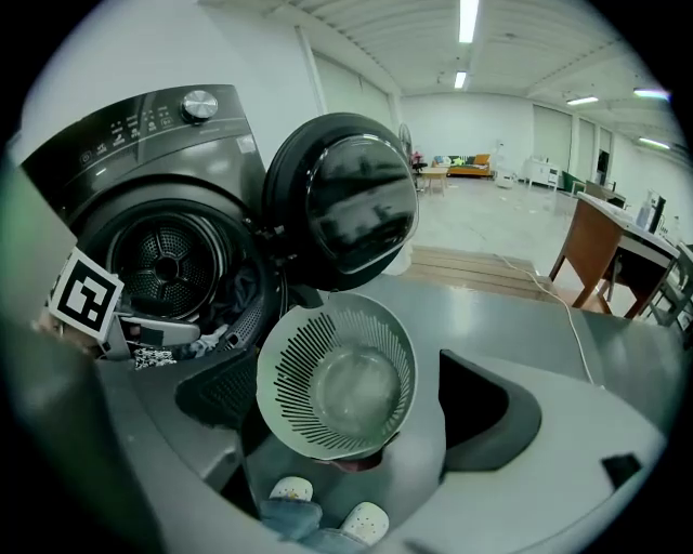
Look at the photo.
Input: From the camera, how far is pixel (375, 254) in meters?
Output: 0.42m
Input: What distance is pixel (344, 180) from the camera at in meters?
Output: 0.31m
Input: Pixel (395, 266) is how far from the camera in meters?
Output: 0.95m
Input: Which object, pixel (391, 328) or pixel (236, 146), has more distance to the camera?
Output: pixel (391, 328)
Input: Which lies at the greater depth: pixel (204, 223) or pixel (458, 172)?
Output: pixel (458, 172)
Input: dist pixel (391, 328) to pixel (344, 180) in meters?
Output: 0.34m
